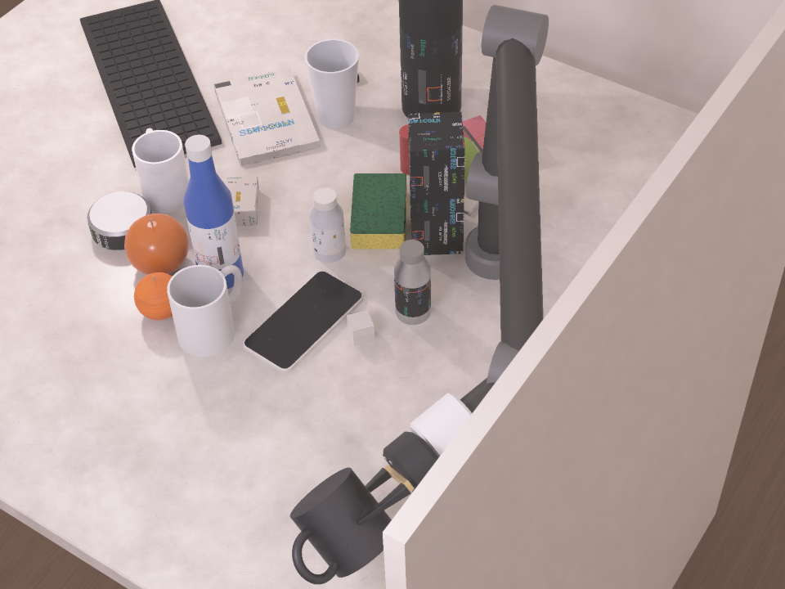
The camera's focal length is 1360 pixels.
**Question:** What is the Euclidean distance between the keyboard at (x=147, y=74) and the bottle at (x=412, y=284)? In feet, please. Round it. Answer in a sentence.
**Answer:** Taking depth into account, the keyboard at (x=147, y=74) and the bottle at (x=412, y=284) are 2 ft apart.

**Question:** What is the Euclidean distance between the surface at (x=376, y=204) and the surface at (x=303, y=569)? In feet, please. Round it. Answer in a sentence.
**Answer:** Taking depth into account, the surface at (x=376, y=204) and the surface at (x=303, y=569) are 2 ft apart.

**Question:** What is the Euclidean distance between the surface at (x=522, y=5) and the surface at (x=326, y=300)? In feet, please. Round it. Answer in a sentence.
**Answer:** Taking depth into account, the surface at (x=522, y=5) and the surface at (x=326, y=300) are 2 ft apart.

